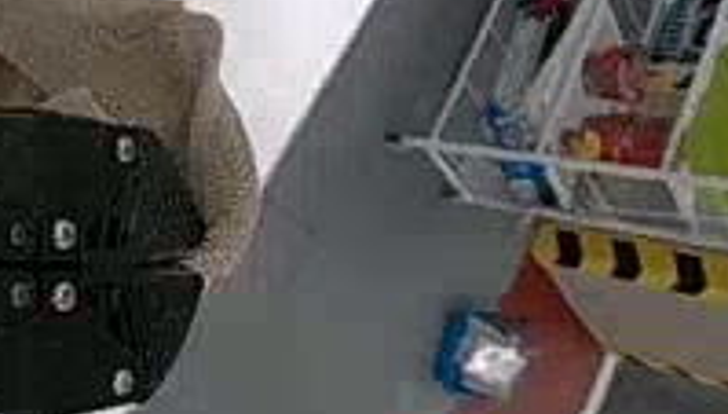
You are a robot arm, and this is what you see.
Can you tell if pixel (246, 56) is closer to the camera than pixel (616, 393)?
Yes

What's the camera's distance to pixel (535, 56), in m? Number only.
2.00

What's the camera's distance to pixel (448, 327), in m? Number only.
2.13

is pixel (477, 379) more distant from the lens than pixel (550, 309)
No

